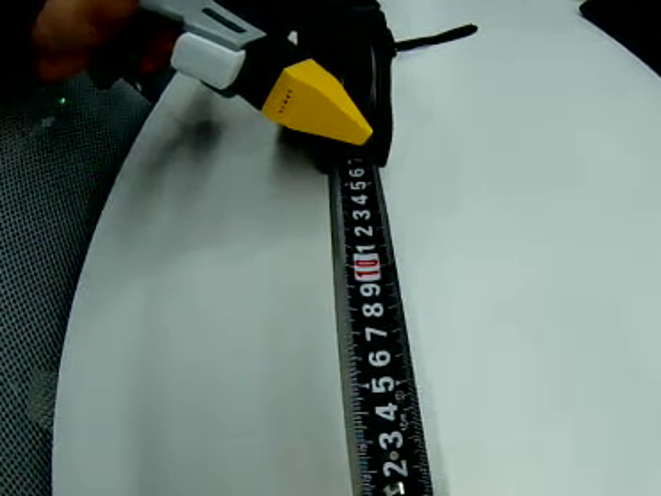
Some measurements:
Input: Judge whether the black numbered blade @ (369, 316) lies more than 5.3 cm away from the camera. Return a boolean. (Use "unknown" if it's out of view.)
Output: True
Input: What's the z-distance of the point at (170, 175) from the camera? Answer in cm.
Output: 23
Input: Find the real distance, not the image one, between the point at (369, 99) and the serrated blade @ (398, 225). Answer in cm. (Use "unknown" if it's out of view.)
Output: unknown
